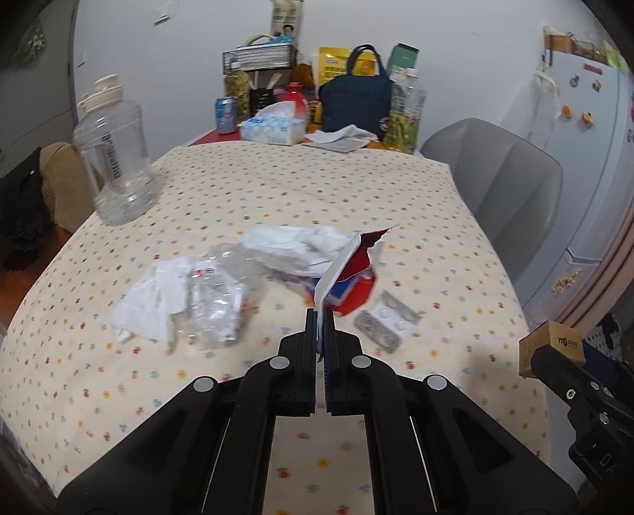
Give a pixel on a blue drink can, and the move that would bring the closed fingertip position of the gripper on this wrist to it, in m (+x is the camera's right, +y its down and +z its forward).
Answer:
[225,115], offset (-0.261, -0.432, 0.455)

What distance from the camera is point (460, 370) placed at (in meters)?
0.162

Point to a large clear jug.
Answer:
[115, 155]

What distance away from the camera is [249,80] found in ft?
2.111

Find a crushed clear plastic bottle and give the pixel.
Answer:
(216, 297)

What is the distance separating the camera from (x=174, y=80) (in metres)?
0.750

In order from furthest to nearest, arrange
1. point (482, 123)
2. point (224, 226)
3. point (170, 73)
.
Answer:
point (170, 73), point (482, 123), point (224, 226)

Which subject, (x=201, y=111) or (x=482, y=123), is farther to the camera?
(x=201, y=111)

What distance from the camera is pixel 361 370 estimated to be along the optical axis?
7.4 centimetres

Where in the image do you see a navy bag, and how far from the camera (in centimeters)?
(354, 103), 56.3 centimeters

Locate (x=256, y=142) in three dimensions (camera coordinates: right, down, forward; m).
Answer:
(-0.143, -0.267, 0.529)

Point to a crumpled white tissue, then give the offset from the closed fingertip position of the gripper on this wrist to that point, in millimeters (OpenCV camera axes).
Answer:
(146, 305), offset (-144, 9, 36)

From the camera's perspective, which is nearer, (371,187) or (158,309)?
(158,309)

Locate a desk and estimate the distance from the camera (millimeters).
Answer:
(356, 190), 372 millimeters

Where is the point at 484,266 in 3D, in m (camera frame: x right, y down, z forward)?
(0.217, 0.017, 0.262)

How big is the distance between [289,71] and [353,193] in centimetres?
68.7

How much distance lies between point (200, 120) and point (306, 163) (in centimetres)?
79.6

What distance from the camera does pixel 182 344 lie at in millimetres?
168

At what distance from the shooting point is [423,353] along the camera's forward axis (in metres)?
0.177

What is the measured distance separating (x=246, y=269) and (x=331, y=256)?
0.070 metres

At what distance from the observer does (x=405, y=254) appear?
0.269 meters

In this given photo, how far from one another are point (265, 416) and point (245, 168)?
42.8 centimetres

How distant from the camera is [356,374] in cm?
7.4
